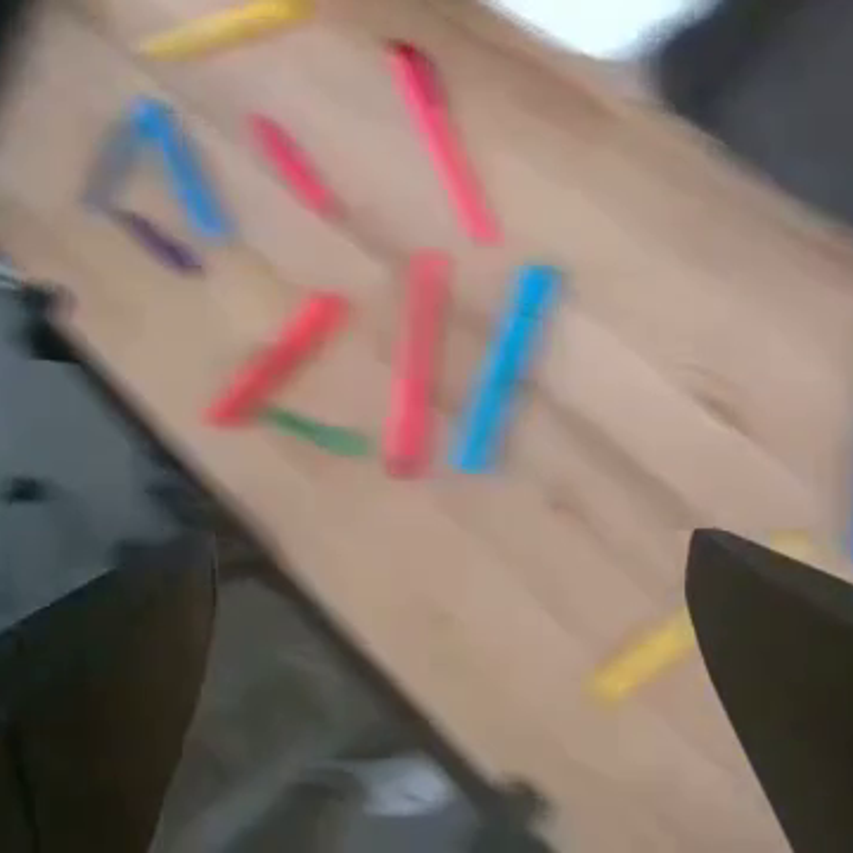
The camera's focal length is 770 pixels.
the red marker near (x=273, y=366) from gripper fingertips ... 15.8 inches
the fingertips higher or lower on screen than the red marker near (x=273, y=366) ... lower
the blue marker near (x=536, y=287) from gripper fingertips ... 13.3 inches
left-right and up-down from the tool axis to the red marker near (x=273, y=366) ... 3.3 inches to the left, then 3.1 inches down
